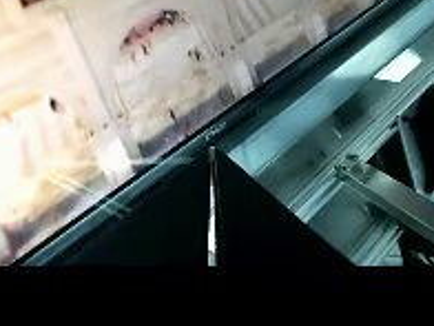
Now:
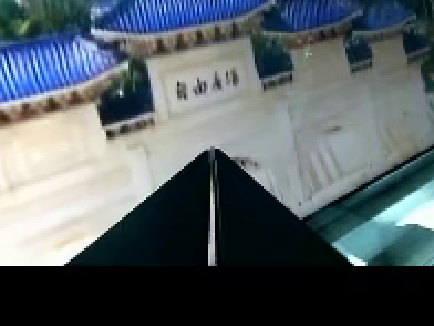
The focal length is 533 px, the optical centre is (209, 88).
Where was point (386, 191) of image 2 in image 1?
[335, 51]
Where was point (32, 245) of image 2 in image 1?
out of view
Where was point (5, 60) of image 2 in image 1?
out of view
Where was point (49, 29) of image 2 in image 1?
out of view
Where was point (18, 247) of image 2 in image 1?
out of view
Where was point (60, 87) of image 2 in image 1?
out of view
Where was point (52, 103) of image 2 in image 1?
out of view
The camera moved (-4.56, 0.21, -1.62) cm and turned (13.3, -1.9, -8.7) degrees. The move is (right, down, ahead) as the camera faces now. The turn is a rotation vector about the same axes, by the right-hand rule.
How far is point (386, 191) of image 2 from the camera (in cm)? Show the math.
Same point in image 1: (335, 51)
Lens distortion: small
Without the rotation = (335, 51) rotated by (-13.3, 1.9, 8.7) degrees = (351, 197)
Disparity in x = 351 - 386 = -35 px
Pixels from centre = 351 - 209 = 142 px
Depth = (focal length · move right - pixels from centre · move ahead) / disparity = (533 · (-4.56) - 142 · (-1.62)) / (-35) = (-2430.48 - (-230.04)) / (-35) = -2200.44 / (-35) = 62.9 cm
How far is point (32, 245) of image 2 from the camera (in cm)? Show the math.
Same point in image 1: out of view, so can't triangulate
Depth by eye ≈ 38.3 cm
